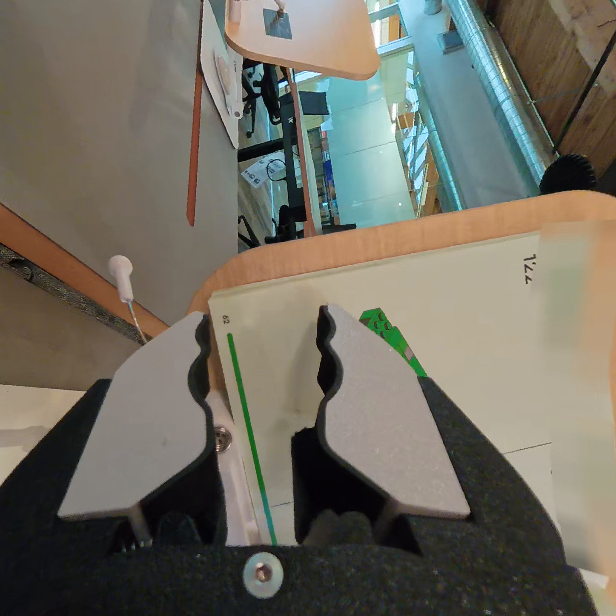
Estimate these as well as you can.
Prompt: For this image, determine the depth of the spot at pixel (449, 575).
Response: 4.9 centimeters

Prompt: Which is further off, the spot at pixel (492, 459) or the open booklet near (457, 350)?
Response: The open booklet near (457, 350)

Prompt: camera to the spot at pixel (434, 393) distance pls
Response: 9.0 centimeters

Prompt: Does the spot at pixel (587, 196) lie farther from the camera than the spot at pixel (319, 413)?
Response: Yes

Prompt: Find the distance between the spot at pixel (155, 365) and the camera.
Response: 9.1 centimeters

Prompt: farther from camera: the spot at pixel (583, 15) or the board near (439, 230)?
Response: The spot at pixel (583, 15)

